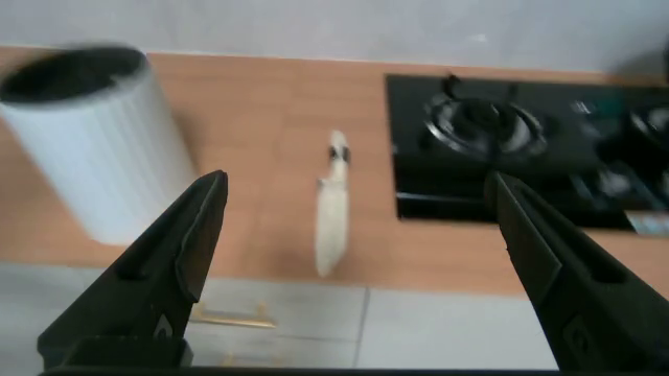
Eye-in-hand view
camera-to-surface at (67, 250) distance (inches)	17.0
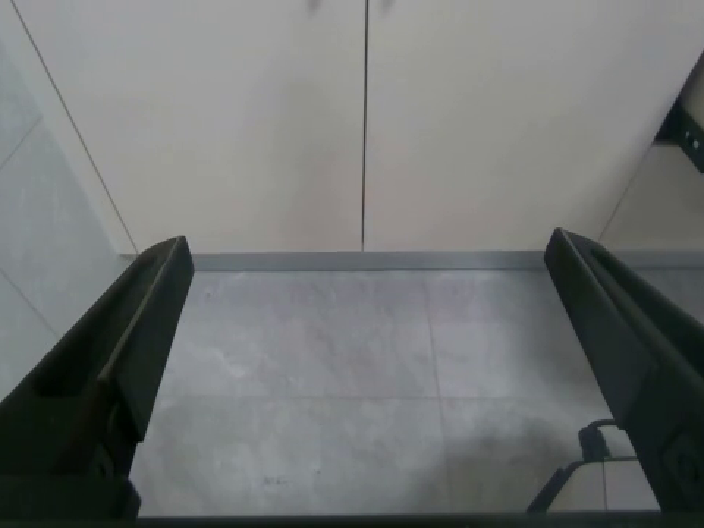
camera-to-surface at (430, 134) distance (inches)	27.0
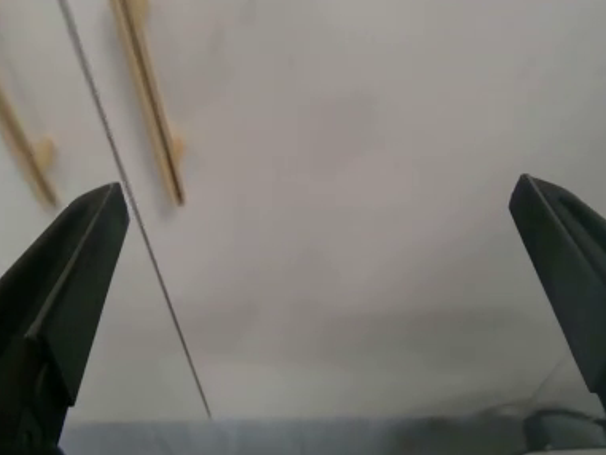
camera-to-surface at (231, 384) distance (inches)	23.8
